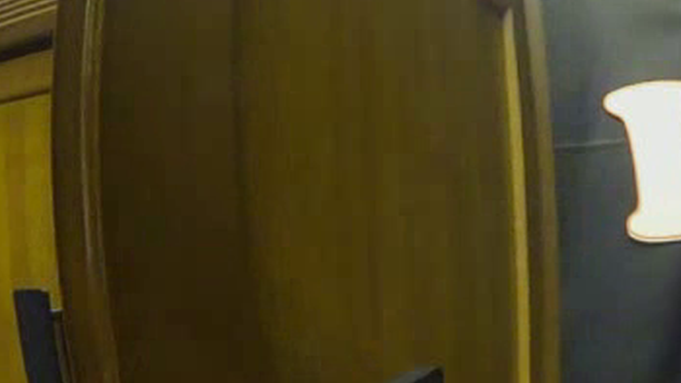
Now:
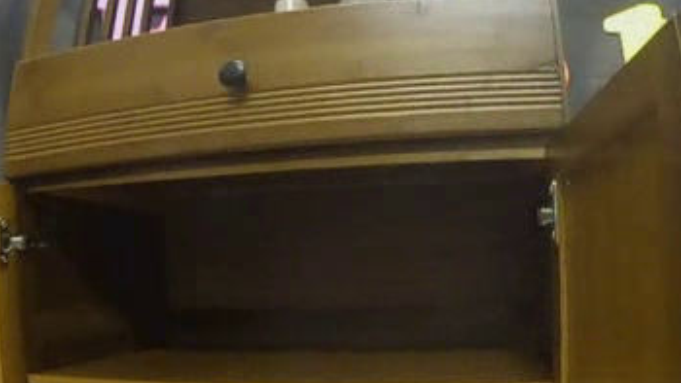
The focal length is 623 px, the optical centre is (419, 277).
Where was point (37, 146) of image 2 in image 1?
out of view
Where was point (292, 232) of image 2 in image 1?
hidden
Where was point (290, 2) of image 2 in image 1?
out of view
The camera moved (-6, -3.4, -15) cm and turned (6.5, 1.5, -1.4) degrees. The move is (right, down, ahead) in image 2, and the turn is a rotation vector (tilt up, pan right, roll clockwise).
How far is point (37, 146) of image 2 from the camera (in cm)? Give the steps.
Match in image 1: out of view, so can't triangulate
Estimated depth ≈ 52.5 cm
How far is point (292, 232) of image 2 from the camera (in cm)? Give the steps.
Match in image 1: hidden, so can't triangulate
Estimated depth ≈ 83.5 cm
